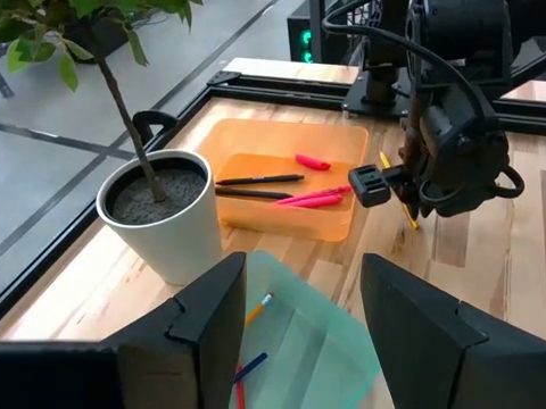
Does the gap between the lens and the spot at (42, 28) exceed 60 centimeters? (Y/N)
N

Which has the lower depth value, the spot at (98, 183) or the spot at (472, 265)?
the spot at (472, 265)

How do the spot at (424, 149) and the spot at (27, 201) compare, which is closer to the camera?
the spot at (424, 149)

Determine whether the spot at (223, 26) or the spot at (142, 337) is closer to the camera.
the spot at (142, 337)

Measure the spot at (142, 337) to the spot at (27, 201), straight line. No need to be exact.
239 centimeters

